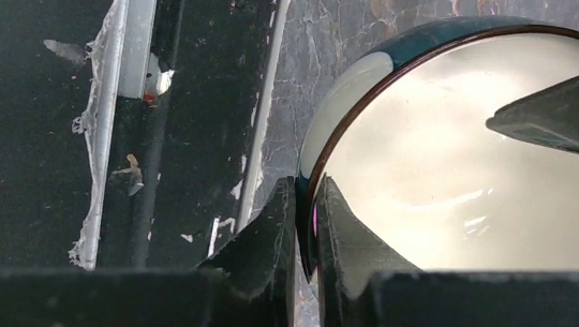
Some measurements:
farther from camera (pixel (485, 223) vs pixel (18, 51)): pixel (485, 223)
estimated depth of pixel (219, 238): 208 mm
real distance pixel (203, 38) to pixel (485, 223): 124 mm
